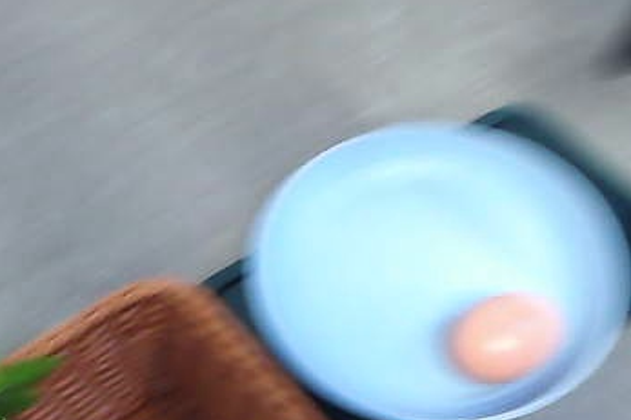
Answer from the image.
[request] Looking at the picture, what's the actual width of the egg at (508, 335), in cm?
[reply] 6.4 cm
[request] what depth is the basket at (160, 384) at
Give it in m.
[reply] 0.439 m
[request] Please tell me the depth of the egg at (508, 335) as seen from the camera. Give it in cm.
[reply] 43.8 cm
